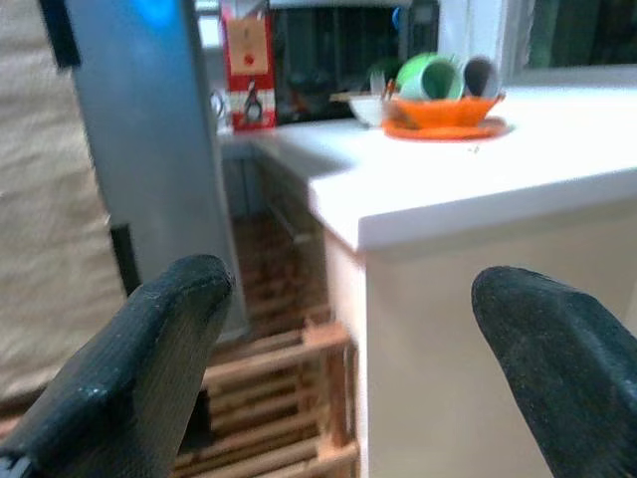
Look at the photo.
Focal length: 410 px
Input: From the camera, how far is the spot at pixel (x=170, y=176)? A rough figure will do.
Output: about 33 cm
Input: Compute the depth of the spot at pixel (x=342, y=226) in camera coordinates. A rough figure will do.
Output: about 39 cm
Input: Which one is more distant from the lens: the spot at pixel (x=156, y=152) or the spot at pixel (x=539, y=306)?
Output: the spot at pixel (x=156, y=152)
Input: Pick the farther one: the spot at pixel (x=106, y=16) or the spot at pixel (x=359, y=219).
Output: the spot at pixel (x=359, y=219)
